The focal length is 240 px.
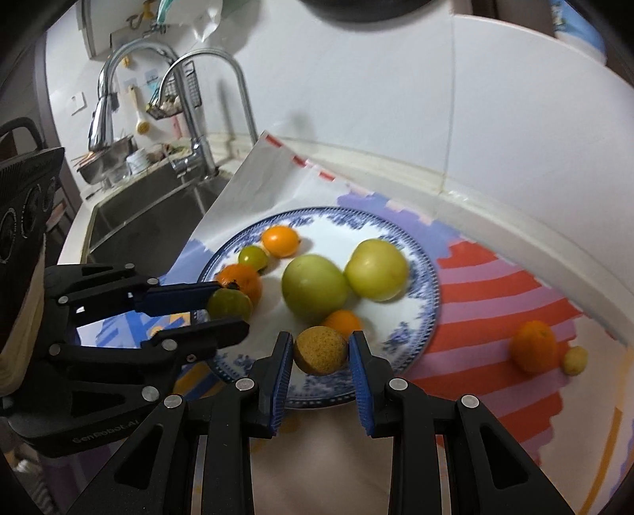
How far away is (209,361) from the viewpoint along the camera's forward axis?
16.1 cm

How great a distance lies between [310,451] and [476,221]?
256 millimetres

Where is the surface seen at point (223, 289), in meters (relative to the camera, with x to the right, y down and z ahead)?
(-0.061, 0.011, 0.144)

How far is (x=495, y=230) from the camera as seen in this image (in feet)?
0.666

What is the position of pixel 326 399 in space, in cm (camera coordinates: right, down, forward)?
(0.4, 7.9, 13.9)

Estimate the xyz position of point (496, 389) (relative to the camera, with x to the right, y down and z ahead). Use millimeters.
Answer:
(131, 87, 132)

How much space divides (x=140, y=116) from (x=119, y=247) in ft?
2.233

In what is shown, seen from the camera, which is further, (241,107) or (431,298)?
(241,107)

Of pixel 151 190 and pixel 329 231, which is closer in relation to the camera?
pixel 329 231

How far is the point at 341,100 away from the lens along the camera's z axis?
259mm

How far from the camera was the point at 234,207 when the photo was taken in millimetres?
315

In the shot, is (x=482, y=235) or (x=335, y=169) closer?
(x=482, y=235)

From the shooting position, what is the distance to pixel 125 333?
0.194 m

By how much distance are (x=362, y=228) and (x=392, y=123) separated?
132 millimetres

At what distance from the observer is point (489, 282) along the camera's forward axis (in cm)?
19.9

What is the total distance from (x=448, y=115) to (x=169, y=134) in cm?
107.7

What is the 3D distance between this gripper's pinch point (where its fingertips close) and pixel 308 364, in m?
0.019

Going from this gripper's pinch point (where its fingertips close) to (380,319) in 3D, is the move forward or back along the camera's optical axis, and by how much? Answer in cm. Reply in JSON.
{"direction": "forward", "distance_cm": 5.4}

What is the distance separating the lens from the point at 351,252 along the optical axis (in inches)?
9.50

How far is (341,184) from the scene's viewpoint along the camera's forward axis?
316 millimetres

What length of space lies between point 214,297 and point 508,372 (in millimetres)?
222

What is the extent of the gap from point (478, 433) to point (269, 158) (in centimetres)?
34.5

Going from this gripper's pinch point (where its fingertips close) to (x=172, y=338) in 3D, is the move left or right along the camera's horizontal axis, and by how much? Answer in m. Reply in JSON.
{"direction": "left", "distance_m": 0.073}

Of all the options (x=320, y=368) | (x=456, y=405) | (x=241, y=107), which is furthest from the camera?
(x=241, y=107)

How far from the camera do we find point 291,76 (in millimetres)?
280

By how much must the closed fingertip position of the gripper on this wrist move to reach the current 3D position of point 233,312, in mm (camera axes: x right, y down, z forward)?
(-53, -13, 8)

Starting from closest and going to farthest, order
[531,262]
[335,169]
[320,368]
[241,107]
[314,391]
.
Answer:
[320,368]
[314,391]
[531,262]
[335,169]
[241,107]
